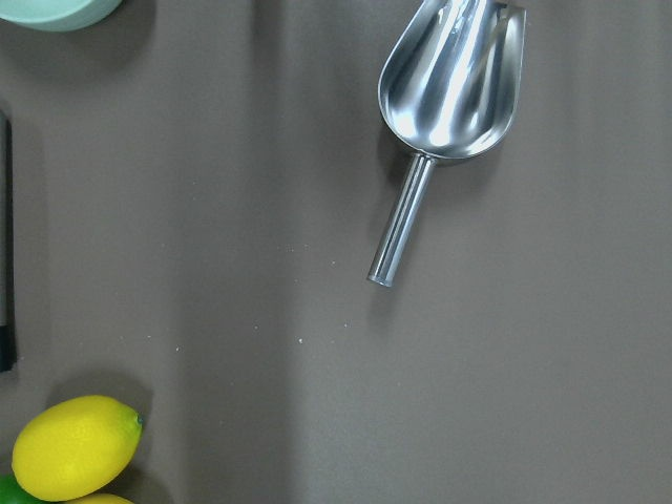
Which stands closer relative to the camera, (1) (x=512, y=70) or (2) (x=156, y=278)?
(1) (x=512, y=70)

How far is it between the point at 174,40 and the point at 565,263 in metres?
0.358

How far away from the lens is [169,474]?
38.8 centimetres

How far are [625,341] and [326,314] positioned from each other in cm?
23.7

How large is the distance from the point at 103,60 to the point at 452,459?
424mm

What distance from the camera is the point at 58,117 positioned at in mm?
391

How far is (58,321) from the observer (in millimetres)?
390

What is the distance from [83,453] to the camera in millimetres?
334

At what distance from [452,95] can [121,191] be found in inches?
10.60

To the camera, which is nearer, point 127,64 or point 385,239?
point 385,239

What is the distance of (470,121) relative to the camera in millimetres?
359

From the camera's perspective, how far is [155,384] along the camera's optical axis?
389 mm

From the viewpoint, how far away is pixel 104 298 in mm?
390

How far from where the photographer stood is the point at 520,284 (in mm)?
383

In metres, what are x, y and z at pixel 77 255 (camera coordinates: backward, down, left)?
(-0.390, 0.004, 0.209)

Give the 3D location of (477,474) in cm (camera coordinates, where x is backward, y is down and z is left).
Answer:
(-38.4, 17.7, -11.1)

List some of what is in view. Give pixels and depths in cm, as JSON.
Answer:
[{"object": "metal scoop", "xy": [452, 85], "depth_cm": 36.3}]
